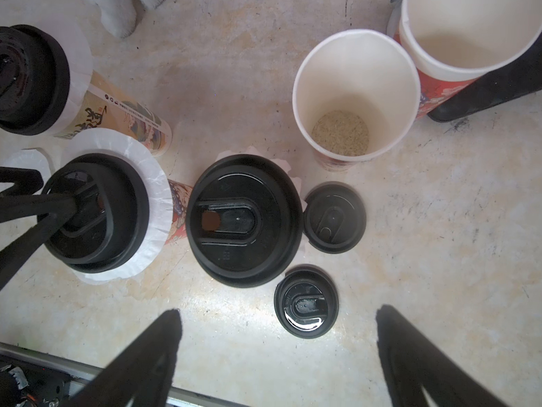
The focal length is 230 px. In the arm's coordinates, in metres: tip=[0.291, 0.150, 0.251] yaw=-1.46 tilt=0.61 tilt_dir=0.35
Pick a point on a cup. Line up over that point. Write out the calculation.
Cup: at (357, 75)
Spot straight below the gripper: (304, 256)
Offset right in the image: about 0.052 m
Offset up in the image: about 0.158 m
Image right, in the arm's axes = (cos(yaw), sin(yaw)) = (cos(-1.46), sin(-1.46)) = (0.111, -0.994)
Image up, in the arm's axes = (-sin(yaw), cos(yaw)) = (0.994, 0.111)
Move = offset right * image right + offset up * image up = 0.052 * (0.111, -0.994) + 0.158 * (0.994, 0.111) = (0.163, -0.034) m
Goal = tip + move = (0.291, 0.150) + (0.163, -0.034) = (0.454, 0.116) m
Length of the move = sqrt(0.163^2 + (-0.034)^2) = 0.167 m
Lined up to begin with (within 0.02 m)? 0.167 >= 0.02, so no
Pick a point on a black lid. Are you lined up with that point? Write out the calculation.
Black lid: at (334, 214)
Spot straight below the gripper: (304, 256)
Offset right in the image: about 0.041 m
Offset up in the image: about 0.055 m
Image right, in the arm's axes = (cos(yaw), sin(yaw)) = (cos(-1.46), sin(-1.46)) = (0.111, -0.994)
Image up, in the arm's axes = (-sin(yaw), cos(yaw)) = (0.994, 0.111)
Move = offset right * image right + offset up * image up = 0.041 * (0.111, -0.994) + 0.055 * (0.994, 0.111) = (0.059, -0.035) m
Goal = tip + move = (0.291, 0.150) + (0.059, -0.035) = (0.350, 0.115) m
Length of the move = sqrt(0.059^2 + (-0.035)^2) = 0.069 m
Lined up (within 0.02 m)? 0.069 >= 0.02, so no
